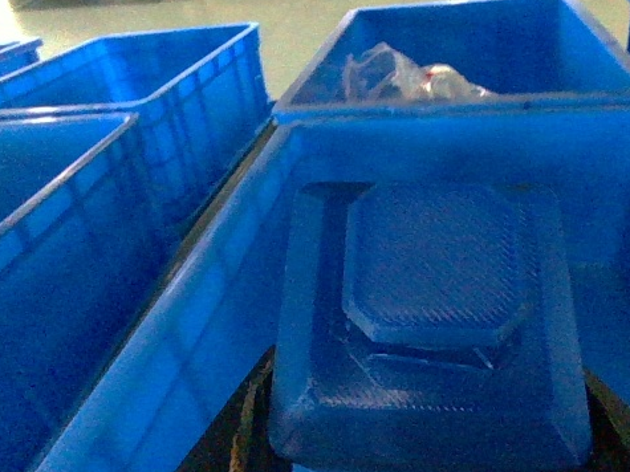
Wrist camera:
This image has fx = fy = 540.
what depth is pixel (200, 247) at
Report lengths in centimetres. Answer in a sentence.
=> The distance between the lens and pixel (200, 247) is 34 centimetres.
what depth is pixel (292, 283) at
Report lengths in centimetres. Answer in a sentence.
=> The distance between the lens and pixel (292, 283) is 8 centimetres.
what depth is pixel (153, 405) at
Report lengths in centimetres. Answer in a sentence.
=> The distance between the lens and pixel (153, 405) is 27 centimetres.
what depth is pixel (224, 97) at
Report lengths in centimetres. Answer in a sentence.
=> The distance between the lens and pixel (224, 97) is 83 centimetres.
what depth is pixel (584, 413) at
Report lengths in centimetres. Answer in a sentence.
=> The distance between the lens and pixel (584, 413) is 7 centimetres.
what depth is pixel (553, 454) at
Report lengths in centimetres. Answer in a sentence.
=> The distance between the lens and pixel (553, 454) is 7 centimetres.
